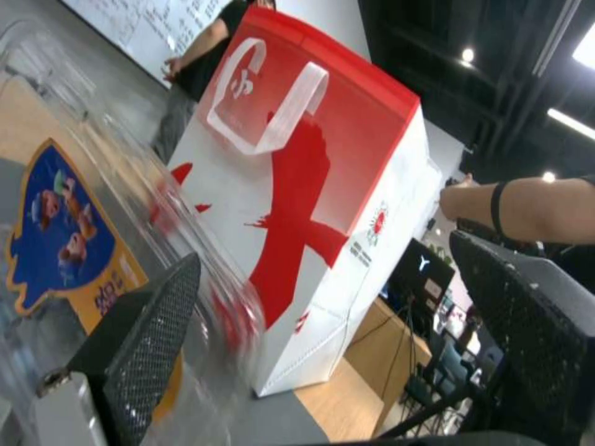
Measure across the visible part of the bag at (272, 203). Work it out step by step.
Real size ≈ 33.2 cm
Opposite edges: (179, 145), (388, 275)
Apparent size = √((388 − 179)² + (275 − 145)²) = 246 px
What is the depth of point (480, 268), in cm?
10.0
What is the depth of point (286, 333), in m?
0.32
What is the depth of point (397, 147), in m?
0.30
